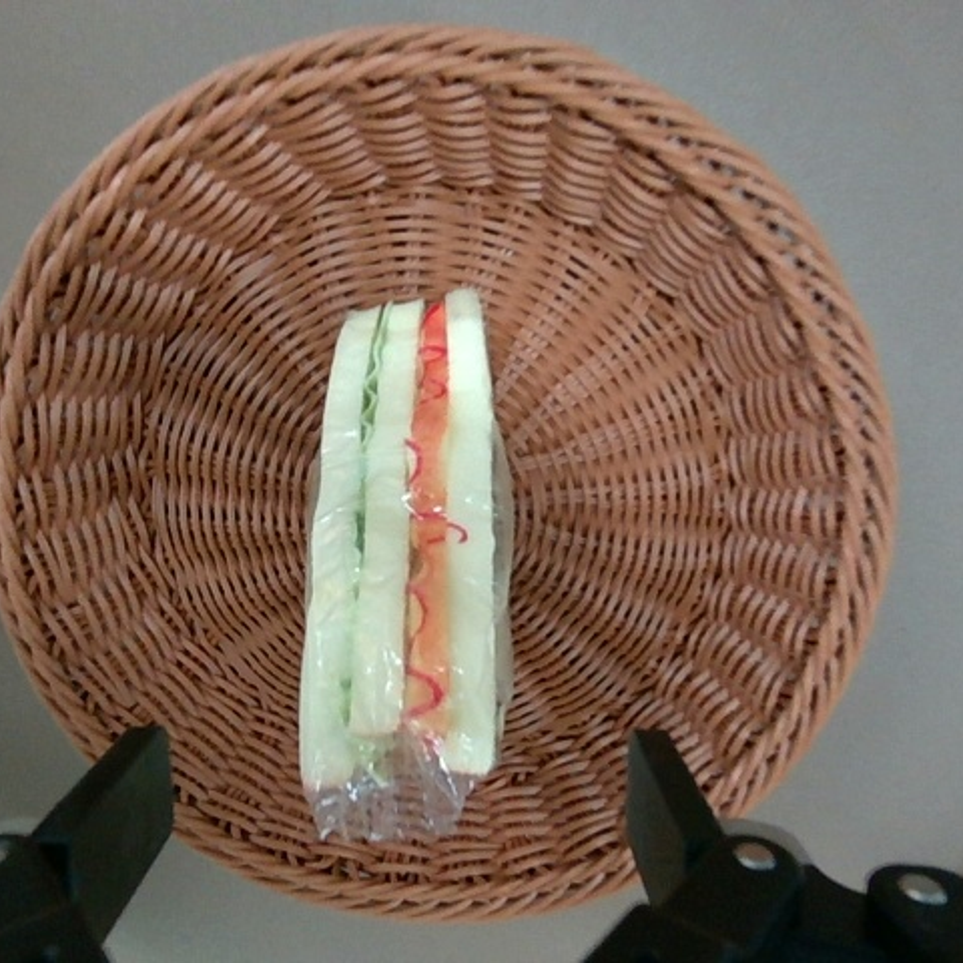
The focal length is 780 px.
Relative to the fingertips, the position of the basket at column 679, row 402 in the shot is higher.
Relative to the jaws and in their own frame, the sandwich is 0.3 centimetres left, 3.1 centimetres up and 4.7 centimetres forward.
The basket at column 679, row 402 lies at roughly 27.2 centimetres from the camera.
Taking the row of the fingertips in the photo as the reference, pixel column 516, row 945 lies below it.
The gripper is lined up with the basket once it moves 8.9 centimetres right and 6.5 centimetres up.
